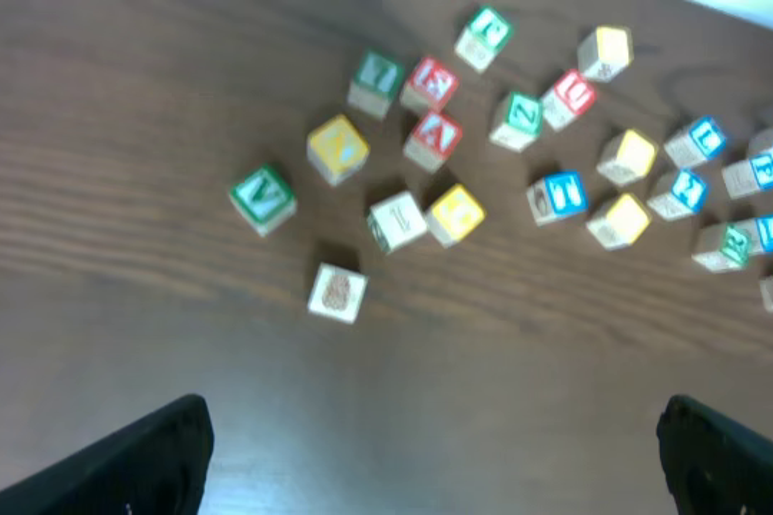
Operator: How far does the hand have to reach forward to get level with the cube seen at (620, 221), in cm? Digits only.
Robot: 27.3
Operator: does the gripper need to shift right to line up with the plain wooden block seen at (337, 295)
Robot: No
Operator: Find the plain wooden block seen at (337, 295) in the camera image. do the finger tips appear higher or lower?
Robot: Lower
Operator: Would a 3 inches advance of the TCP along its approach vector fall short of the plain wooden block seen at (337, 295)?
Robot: Yes
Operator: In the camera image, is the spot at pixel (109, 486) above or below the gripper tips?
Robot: Below
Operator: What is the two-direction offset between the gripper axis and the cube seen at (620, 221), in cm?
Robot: right: 15.0, down: 6.4
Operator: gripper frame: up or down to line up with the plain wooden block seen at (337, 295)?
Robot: down
